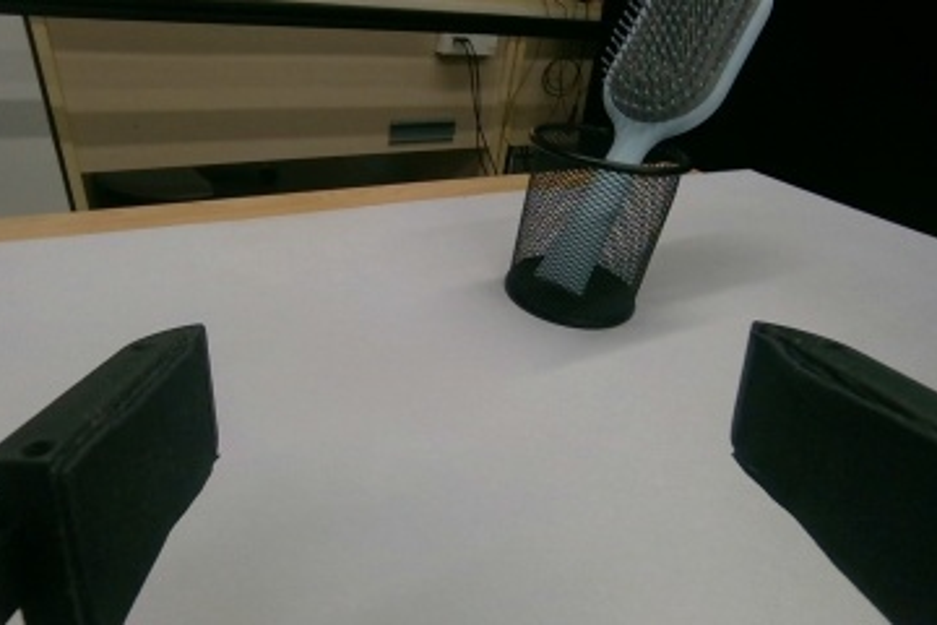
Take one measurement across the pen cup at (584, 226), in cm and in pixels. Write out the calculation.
Actual span ≈ 7.7 cm
Edge pixels: (525, 211), (655, 246)
Span in pixels = √((655 - 525)² + (246 - 211)²) = 135 px
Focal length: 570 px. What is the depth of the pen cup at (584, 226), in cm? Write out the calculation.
Distance from the camera = focal length × actual span / span in pixels = 570 × 7.7 / 135 = 32.5 cm
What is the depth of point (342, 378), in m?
0.276
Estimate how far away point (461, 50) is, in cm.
148.3
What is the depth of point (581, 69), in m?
1.654
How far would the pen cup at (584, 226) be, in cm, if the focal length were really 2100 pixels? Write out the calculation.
Distance from the camera = focal length × actual span / span in pixels = 2100 × 7.7 / 135 = 119.8 cm
